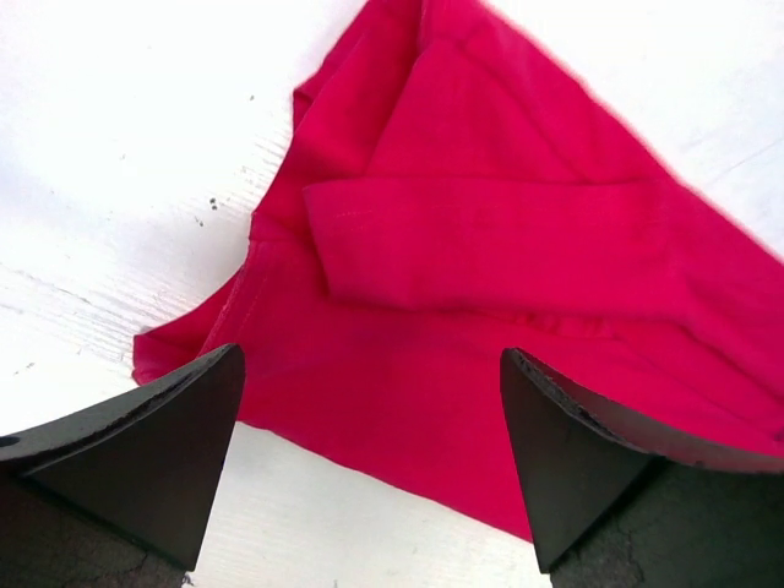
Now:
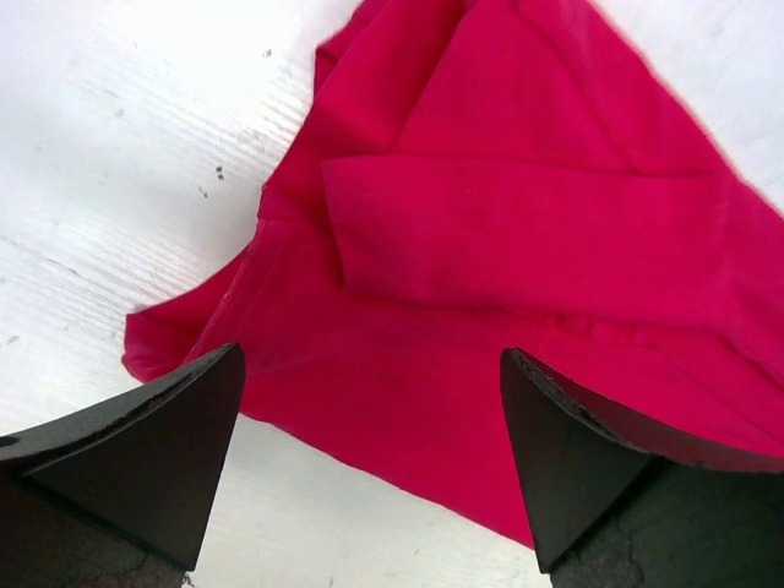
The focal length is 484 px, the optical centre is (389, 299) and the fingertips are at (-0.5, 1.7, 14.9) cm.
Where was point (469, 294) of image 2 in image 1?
[443, 298]
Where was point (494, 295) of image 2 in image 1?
[467, 299]
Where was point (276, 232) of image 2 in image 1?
[266, 252]
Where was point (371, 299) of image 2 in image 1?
[354, 308]
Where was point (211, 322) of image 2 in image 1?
[212, 333]
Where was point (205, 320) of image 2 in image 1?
[206, 334]
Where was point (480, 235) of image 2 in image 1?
[448, 244]
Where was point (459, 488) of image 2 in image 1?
[452, 484]
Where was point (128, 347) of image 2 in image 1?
[136, 364]
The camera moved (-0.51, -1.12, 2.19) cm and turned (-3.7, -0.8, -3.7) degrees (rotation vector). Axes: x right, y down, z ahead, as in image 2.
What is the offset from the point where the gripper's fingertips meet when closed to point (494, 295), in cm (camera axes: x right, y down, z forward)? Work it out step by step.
Same point in image 1: (467, 299)
Lens distortion: small
Corrected for the turn = (467, 299) rotated by (3.7, 0.8, 3.7) degrees = (475, 273)
Parallax in y = 273 - 295 = -22 px
Pixels from centre = 273 - 299 = -26 px
Depth = (focal length × move down - pixels from centre × move ahead) / parallax = (484 × (-1.12) - (-26) × 2.19) / (-22) = (-542.08 - (-56.94)) / (-22) = -485.14 / (-22) = 22.1 cm
Right of the camera = (x - centre x) × depth / focal length = (494 - 389) × 22.1 / 484 = 4.8 cm
Down from the camera = (y - centre y) × depth / focal length = (295 - 299) × 22.1 / 484 = -0.2 cm
Offset = (right, down, depth) - fingertips = (4.8, -0.2, 22.1) - (-0.5, 1.7, 14.9) = (5.3, -1.9, 7.2) cm
Would the fingertips close on that exact spot? no
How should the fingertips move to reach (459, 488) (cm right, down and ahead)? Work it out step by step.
Same point in image 1: (452, 484)
Lens distortion: small
Corrected for the turn = (452, 484) rotated by (3.7, 0.8, 3.7) degrees = (447, 453)
Parallax in y = 453 - 488 = -35 px
Pixels from centre = 453 - 299 = 154 px
Depth = (focal length × move down - pixels from centre × move ahead) / parallax = (484 × (-1.12) - 154 × 2.19) / (-35) = (-542.08 - 337.26) / (-35) = -879.34 / (-35) = 25.1 cm
Right of the camera = (x - centre x) × depth / focal length = (459 - 389) × 25.1 / 484 = 3.6 cm
Down from the camera = (y - centre y) × depth / focal length = (488 - 299) × 25.1 / 484 = 9.8 cm
Offset = (right, down, depth) - fingertips = (3.6, 9.8, 25.1) - (-0.5, 1.7, 14.9) = (4.1, 8.1, 10.2) cm
Would the fingertips close on that exact spot? no
